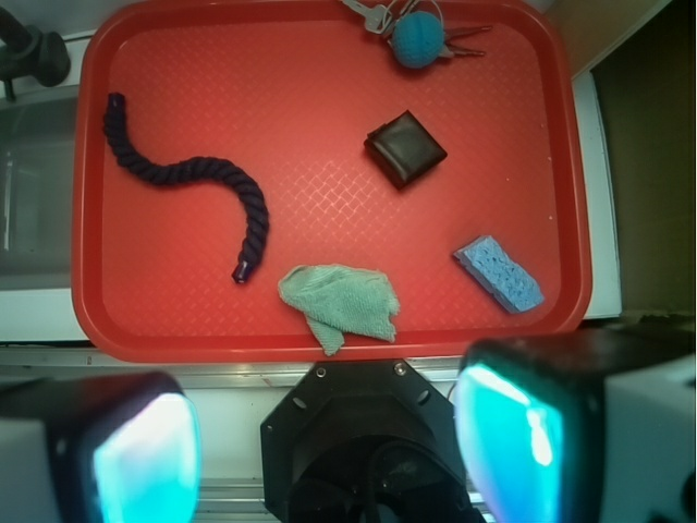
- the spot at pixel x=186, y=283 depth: 276 millimeters.
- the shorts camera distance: Shorts not visible.
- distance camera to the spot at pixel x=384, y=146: 264 millimeters.
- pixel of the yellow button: Not in frame.
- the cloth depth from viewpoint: 254 millimeters.
